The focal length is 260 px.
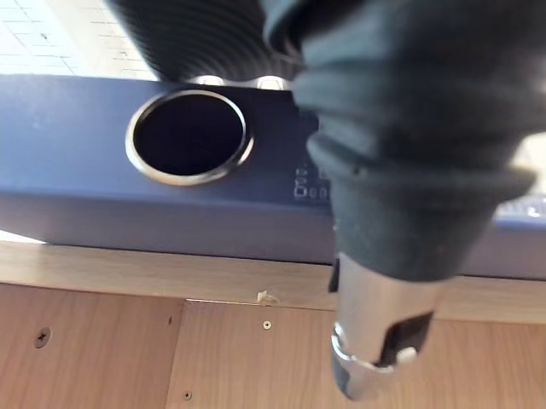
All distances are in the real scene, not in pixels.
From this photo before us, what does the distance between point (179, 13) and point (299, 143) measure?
41mm

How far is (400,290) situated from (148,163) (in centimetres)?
7.5

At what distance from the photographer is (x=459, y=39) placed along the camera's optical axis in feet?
0.130

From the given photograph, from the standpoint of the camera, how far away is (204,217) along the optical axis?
0.075 metres

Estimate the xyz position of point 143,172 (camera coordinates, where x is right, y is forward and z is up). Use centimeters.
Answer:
(-3.6, 6.7, 1.0)

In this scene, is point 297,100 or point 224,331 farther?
point 224,331

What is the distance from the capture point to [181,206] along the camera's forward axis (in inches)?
2.77

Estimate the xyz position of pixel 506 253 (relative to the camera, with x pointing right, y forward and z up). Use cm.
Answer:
(7.4, 8.6, -1.4)

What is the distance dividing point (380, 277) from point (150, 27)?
8.3cm

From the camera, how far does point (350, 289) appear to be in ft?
0.228

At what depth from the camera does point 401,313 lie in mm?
65

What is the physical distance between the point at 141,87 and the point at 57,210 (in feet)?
0.141

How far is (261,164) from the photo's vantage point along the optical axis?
72mm

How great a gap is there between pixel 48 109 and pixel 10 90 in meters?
0.018

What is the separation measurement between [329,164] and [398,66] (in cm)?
2.1

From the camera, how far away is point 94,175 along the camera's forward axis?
0.065 m

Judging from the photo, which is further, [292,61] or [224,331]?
[224,331]

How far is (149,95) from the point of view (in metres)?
0.080

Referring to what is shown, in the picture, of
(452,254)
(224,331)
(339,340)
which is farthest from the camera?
(224,331)

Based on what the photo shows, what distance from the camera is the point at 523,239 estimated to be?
0.076m

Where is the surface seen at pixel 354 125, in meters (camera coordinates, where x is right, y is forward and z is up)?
(0.014, 0.049, 0.017)

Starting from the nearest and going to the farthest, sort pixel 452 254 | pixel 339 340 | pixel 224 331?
pixel 452 254, pixel 339 340, pixel 224 331

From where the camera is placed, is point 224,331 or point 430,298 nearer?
point 430,298
